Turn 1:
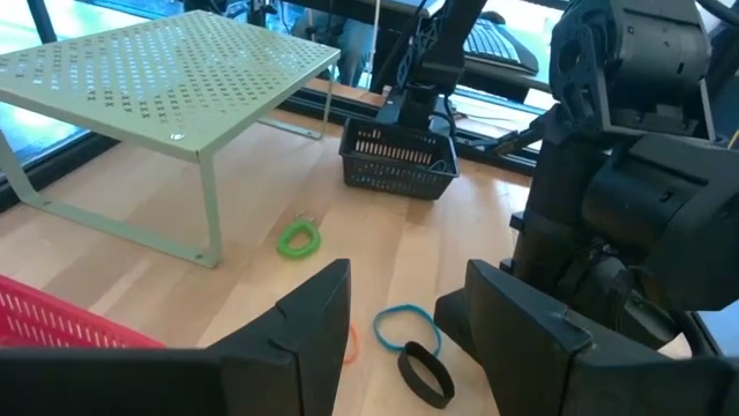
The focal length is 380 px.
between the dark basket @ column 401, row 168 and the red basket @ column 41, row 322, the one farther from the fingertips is the dark basket.
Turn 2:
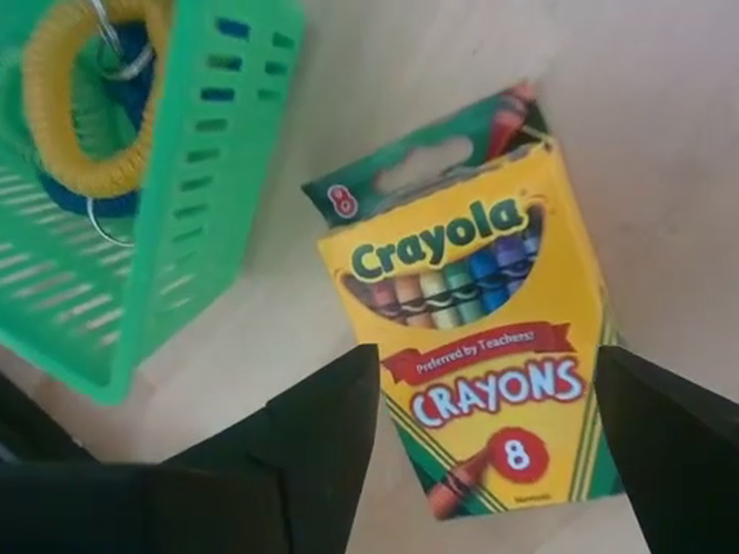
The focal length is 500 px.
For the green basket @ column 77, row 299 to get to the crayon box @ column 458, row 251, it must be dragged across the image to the right.
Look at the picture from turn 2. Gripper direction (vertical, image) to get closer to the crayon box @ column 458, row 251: up.
